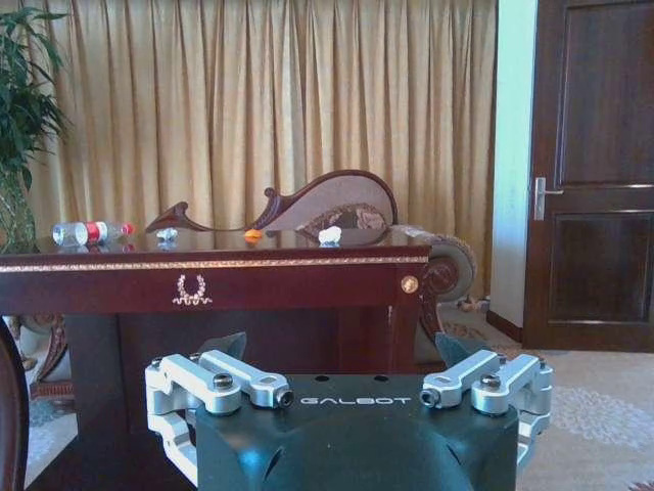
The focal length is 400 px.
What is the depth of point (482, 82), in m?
3.091
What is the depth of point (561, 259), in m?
2.274
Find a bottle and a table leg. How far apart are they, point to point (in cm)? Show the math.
Bottle: pixel (68, 234), depth ≈ 105.0 cm
Table leg: pixel (16, 437), depth ≈ 105.4 cm
Gap in the image plane ≈ 55.6 cm
Depth gap = 105.4 − 105.0 = 0.4 cm
Total distance = √(gap in the image plane² + depth gap²) = √(55.6² + 0.4²) = 55.6 cm
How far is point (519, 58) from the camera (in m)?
2.387
